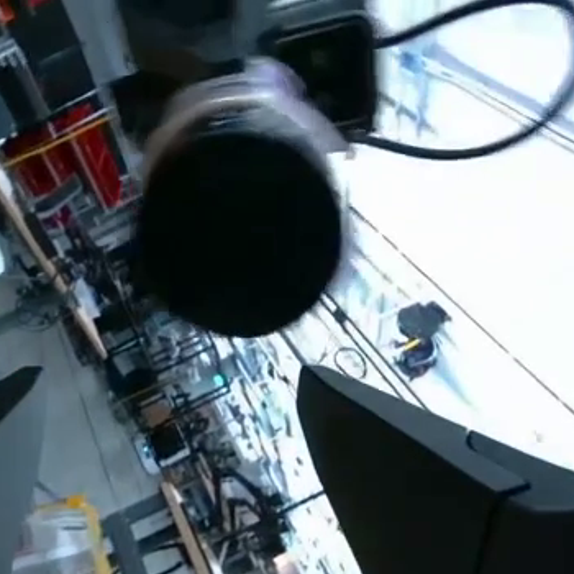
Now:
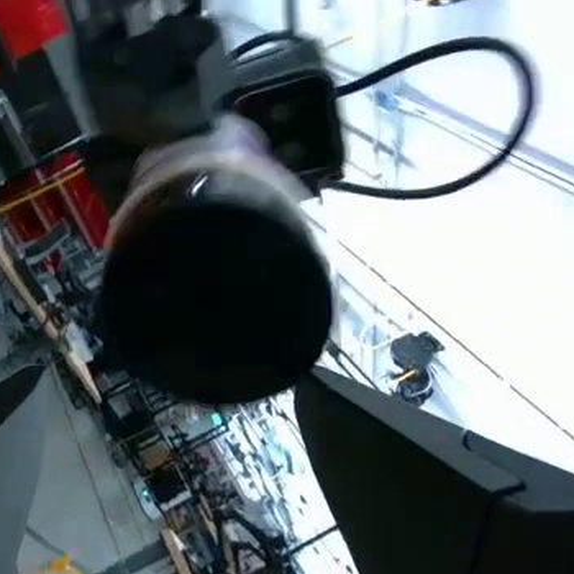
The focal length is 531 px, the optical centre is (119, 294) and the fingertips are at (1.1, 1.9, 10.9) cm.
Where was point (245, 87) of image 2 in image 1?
[284, 30]
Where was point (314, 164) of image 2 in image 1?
[344, 117]
